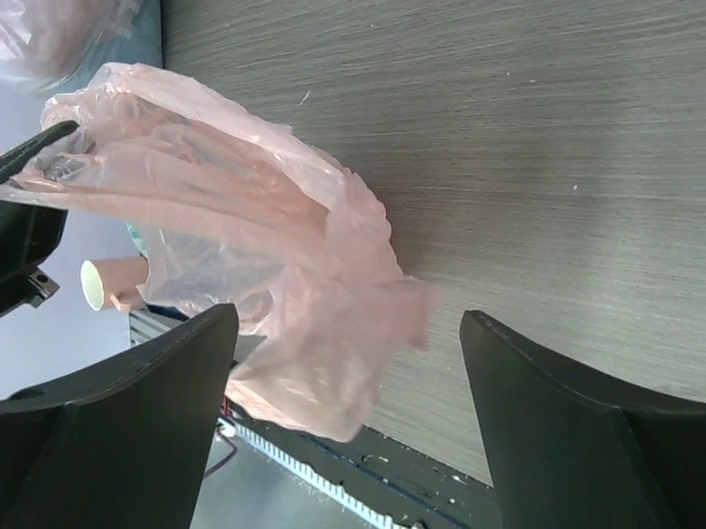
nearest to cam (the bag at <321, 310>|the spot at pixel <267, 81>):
bag at <321, 310>
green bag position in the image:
not found
